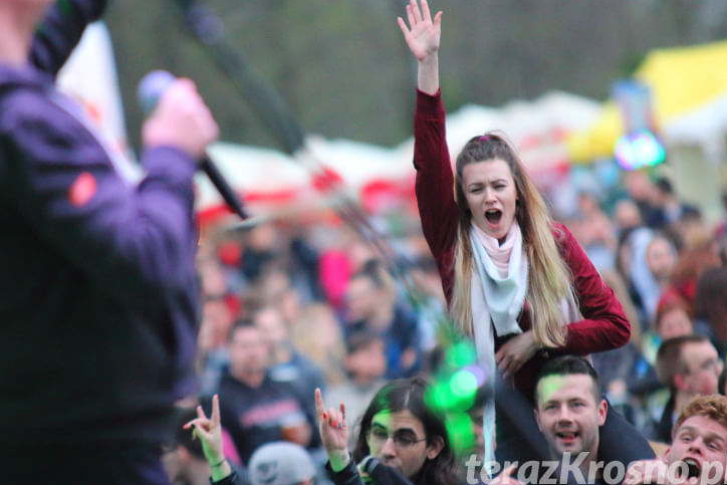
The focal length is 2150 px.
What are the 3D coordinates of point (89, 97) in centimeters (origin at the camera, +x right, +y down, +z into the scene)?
(-221, -117, 1737)

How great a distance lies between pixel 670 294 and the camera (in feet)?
44.4

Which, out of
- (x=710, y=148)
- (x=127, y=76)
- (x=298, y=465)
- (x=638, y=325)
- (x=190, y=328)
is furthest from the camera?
(x=127, y=76)

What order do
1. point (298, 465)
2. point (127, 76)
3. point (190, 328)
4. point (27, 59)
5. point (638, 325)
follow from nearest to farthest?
point (190, 328), point (27, 59), point (298, 465), point (638, 325), point (127, 76)

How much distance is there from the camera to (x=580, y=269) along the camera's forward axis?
22.8 ft

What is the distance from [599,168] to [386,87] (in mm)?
34304

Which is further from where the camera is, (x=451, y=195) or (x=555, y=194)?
(x=555, y=194)

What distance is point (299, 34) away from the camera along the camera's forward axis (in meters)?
71.6

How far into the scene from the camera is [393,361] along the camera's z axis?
647 inches

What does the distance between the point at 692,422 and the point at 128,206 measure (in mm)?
3895

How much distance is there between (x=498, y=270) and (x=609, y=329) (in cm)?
43

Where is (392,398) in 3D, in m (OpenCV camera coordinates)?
(0.11, 0.58, 8.02)

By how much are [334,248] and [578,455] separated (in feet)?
92.6

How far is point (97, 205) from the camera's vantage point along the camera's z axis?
361cm

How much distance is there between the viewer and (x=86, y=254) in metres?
3.60

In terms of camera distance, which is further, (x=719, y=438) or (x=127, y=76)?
(x=127, y=76)

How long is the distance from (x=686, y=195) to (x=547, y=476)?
37.6m

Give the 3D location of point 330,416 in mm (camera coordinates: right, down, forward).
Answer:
(-105, 561, 6949)

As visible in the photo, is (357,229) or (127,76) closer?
(357,229)

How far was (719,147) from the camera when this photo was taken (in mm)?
36946

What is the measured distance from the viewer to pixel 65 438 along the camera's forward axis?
3833mm

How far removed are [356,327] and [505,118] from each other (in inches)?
1469

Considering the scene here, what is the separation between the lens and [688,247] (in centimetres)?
1713
